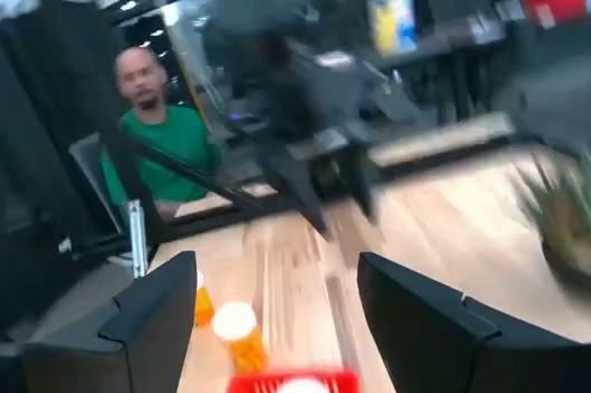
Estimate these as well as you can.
1. How far do you reckon the basket at pixel (253, 387) is from the white cap at pixel (235, 319) in cm?
7.6
2. Judging by the image, how wide do you think the white cap at pixel (235, 319) is in cm?
4.6
3. The basket or the white cap at pixel (235, 319): which one is farther away from the camera?
white cap
